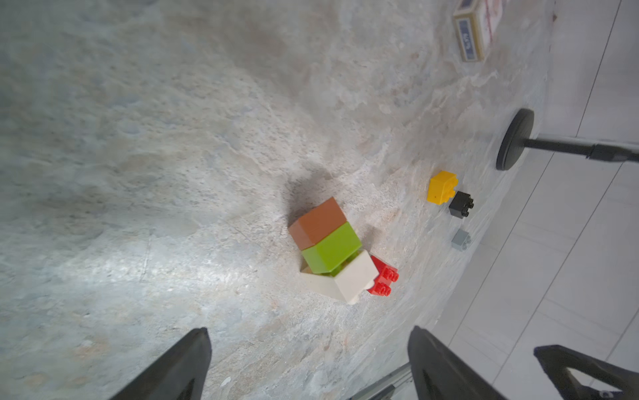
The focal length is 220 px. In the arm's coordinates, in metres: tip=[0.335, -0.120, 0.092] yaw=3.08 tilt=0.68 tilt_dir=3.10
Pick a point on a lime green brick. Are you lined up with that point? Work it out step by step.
Lime green brick: pixel (329, 253)
Where the gripper would land if lowered straight down: (238, 250)
Offset right in the picture ≈ 0.043 m
Offset up in the picture ≈ 0.001 m
Picture right, in the arm's axes = (cos(yaw), sin(yaw)) = (cos(3.08), sin(3.08)) = (-0.998, 0.062)
Picture up, in the arm's axes = (-sin(yaw), cos(yaw)) = (-0.062, -0.998)
Move = offset right × picture right + offset up × picture up = 0.043 × (-0.998, 0.062) + 0.001 × (-0.062, -0.998) = (-0.043, 0.002) m
New position = tip + move = (0.335, -0.120) + (-0.043, 0.002) = (0.292, -0.118) m
Length of the move = √((-0.043)² + 0.002²) = 0.043 m
Lined up (within 0.02 m)? 0.043 ≥ 0.02, so no
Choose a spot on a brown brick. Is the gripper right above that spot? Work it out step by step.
Brown brick: pixel (324, 218)
Where the gripper would land if lowered straight down: (238, 250)
Offset right in the picture ≈ 0.049 m
Offset up in the picture ≈ 0.018 m
Picture right, in the arm's axes = (cos(yaw), sin(yaw)) = (cos(3.08), sin(3.08)) = (-0.998, 0.062)
Picture up, in the arm's axes = (-sin(yaw), cos(yaw)) = (-0.062, -0.998)
Move = offset right × picture right + offset up × picture up = 0.049 × (-0.998, 0.062) + 0.018 × (-0.062, -0.998) = (-0.050, -0.015) m
New position = tip + move = (0.335, -0.120) + (-0.050, -0.015) = (0.285, -0.135) m
Length of the move = √((-0.050)² + (-0.015)²) = 0.052 m
Lined up (within 0.02 m)? 0.052 ≥ 0.02, so no
